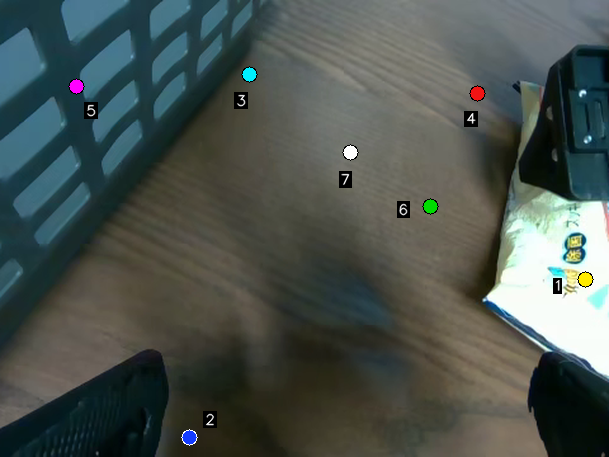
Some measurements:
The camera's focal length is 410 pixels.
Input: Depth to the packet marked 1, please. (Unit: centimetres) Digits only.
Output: 19.1
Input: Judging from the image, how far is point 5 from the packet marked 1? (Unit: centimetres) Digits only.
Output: 22.6
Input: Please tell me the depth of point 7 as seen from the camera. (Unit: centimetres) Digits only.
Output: 26.3
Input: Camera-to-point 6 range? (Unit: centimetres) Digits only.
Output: 25.3
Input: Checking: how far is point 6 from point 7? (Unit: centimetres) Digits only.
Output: 6.1
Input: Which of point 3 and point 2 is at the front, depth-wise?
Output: point 2
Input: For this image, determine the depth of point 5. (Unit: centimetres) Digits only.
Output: 13.0
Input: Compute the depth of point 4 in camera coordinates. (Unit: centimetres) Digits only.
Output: 31.6
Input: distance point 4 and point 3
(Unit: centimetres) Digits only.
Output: 17.8
